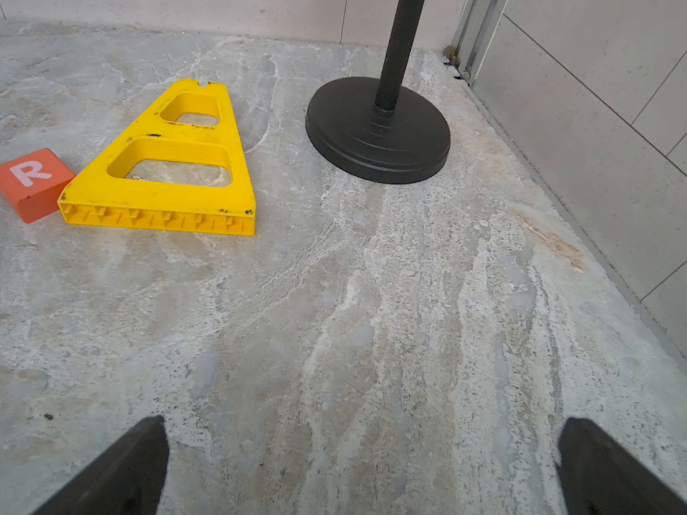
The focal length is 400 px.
remaining stroke from the gripper tips to the orange block at (31, 180): 5.3 inches.
end effector aim correction toward the orange block at (31, 180): 7.0 inches left; 0.2 inches up.
